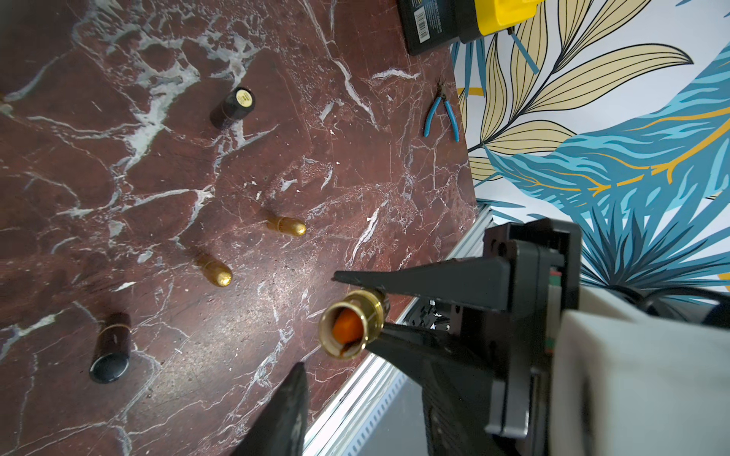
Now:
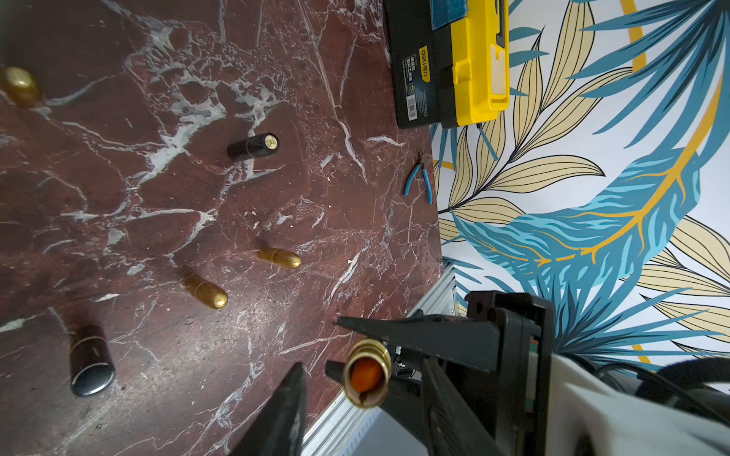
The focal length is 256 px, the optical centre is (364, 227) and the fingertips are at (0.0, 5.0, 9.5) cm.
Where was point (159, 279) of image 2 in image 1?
[171, 263]
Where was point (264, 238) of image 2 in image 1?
[270, 208]
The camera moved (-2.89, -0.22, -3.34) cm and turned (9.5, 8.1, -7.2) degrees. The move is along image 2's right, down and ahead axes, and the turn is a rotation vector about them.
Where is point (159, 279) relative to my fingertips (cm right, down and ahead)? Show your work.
Same point in image 1: (171, 263)
Lens distortion: small
With the camera's turn undone = (171, 263) rotated by (-9.5, -8.1, 7.2) degrees = (92, 284)
Shift in x = 92 - 159 = -67 px
Pixels from centre = 92 - 364 = -272 px
Depth = (focal length * move right - pixels from centre * move ahead) / shift = (256 * (-2.89) - (-272) * (-3.34)) / (-67) = (-739.84 - 908.48) / (-67) = -1648.32 / (-67) = 24.6 cm
Right of the camera ≈ -19.8 cm
Down from the camera ≈ 4.8 cm
Offset = (right, down, depth) - fingertips = (-19.8, 4.8, 24.6) - (0.0, 5.0, 9.5) = (-19.8, -0.2, 15.1) cm
Is that point where the fingertips would close? no
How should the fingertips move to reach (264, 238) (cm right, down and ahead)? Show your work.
Same point in image 1: (270, 208)
Lens distortion: small
With the camera's turn undone = (270, 208) rotated by (-9.5, -8.1, 7.2) degrees = (227, 236)
Shift in x = 227 - 264 = -37 px
Pixels from centre = 227 - 364 = -137 px
Depth = (focal length * move right - pixels from centre * move ahead) / shift = (256 * (-2.89) - (-137) * (-3.34)) / (-37) = (-739.84 - 457.58) / (-37) = -1197.42 / (-37) = 32.4 cm
Right of the camera = (x - centre x) * depth / focal length = (264 - 364) * 32.4 / 256 = -12.7 cm
Down from the camera = (y - centre y) * depth / focal length = (238 - 227) * 32.4 / 256 = 1.4 cm
Offset = (right, down, depth) - fingertips = (-12.7, 1.4, 32.4) - (0.0, 5.0, 9.5) = (-12.7, -3.6, 22.9) cm
Is that point where the fingertips would close? no
